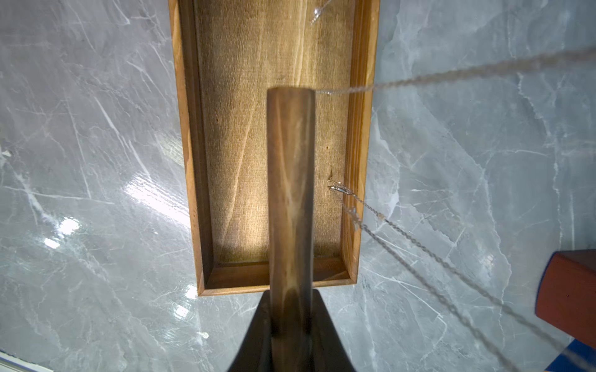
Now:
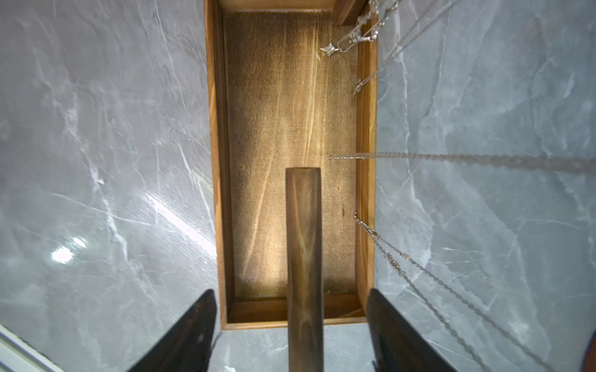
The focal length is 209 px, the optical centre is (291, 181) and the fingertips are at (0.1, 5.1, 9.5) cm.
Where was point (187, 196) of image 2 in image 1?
[119, 160]
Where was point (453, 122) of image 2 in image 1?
[419, 46]
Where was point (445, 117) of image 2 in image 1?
[411, 40]
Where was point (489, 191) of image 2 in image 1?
[458, 125]
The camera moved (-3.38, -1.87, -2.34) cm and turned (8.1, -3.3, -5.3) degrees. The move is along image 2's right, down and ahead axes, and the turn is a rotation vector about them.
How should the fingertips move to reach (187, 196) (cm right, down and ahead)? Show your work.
In image 1: (119, 160)
Lens distortion: small
Corrected for the turn = (119, 160) rotated by (-8.1, 3.3, 5.3) degrees = (141, 175)
Parallax in x = 141 − 187 = -46 px
Pixels from centre = 141 − 291 = -150 px
Depth = (focal length × move right − pixels from centre × move ahead) / parallax = (209 × (-3.38) − (-150) × (-2.34)) / (-46) = (-706.42 − 351) / (-46) = -1057.42 / (-46) = 23.0 cm
Right of the camera ≈ -11.5 cm
Down from the camera ≈ 1.5 cm
Offset = (right, down, depth) − fingertips = (-11.5, 1.5, 23.0) − (0.1, 5.1, 9.5) = (-11.6, -3.6, 13.5) cm
Would closing now pinch that exact spot? no
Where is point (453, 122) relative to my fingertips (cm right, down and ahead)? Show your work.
In image 1: (419, 46)
Lens distortion: small, but non-square pixels can throw off triangulation
Depth ≈ 22.7 cm
Right of the camera ≈ 17.6 cm
Down from the camera ≈ -6.0 cm
Offset = (right, down, depth) − fingertips = (17.6, -6.0, 22.7) − (0.1, 5.1, 9.5) = (17.5, -11.1, 13.2) cm
Would closing now pinch that exact spot? no
